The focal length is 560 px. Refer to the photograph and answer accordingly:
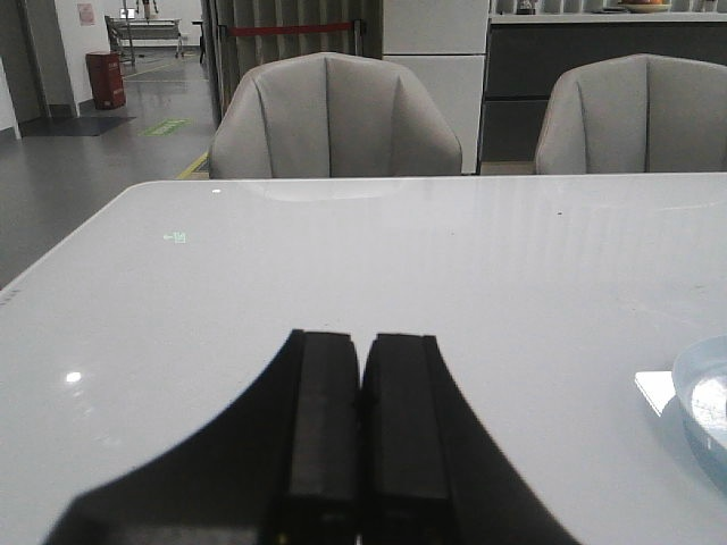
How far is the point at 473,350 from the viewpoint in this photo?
45.0 centimetres

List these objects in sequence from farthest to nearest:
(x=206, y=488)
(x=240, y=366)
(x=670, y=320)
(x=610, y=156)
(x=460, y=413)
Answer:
(x=610, y=156), (x=670, y=320), (x=240, y=366), (x=460, y=413), (x=206, y=488)

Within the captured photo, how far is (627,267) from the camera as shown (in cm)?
58.8

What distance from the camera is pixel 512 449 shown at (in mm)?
350

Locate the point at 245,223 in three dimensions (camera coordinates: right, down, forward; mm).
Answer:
(-152, -31, 717)

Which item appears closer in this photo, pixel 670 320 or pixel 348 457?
pixel 348 457

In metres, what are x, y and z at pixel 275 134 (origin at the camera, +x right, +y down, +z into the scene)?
(-0.176, -0.223, 1.103)

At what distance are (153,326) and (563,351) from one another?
1.130ft

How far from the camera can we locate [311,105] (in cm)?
113.6

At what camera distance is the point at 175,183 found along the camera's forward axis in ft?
2.882

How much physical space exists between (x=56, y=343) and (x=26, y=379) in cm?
5.0

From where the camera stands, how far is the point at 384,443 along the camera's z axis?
81 millimetres

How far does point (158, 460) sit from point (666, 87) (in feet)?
3.909

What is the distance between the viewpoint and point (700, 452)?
1.121 feet

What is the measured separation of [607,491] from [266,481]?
31.2 centimetres

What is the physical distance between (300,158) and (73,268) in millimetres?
600

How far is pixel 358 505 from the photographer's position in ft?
0.231

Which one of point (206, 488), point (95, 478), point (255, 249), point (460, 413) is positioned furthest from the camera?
point (255, 249)

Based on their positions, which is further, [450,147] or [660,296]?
[450,147]

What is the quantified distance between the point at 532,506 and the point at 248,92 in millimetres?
1083

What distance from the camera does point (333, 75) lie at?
114.5cm

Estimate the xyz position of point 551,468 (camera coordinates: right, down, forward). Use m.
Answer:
(0.112, 0.132, 0.335)

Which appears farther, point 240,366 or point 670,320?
point 670,320
